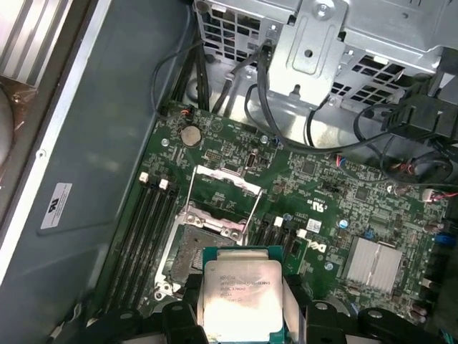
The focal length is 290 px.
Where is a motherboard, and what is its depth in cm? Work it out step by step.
Pixel: (217, 183)
Opposite edges: (126, 204), (421, 296)
Span in pixels = √((421 − 126)² + (296 − 204)²) = 309 px
Physical span ≈ 30.4 cm
Depth = focal length × physical span ÷ span in pixels = 290 × 30.4 ÷ 309 = 28.5 cm
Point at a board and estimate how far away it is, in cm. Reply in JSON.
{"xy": [308, 191], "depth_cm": 28.4}
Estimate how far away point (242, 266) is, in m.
0.157
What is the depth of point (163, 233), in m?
0.282
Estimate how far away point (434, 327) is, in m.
0.256
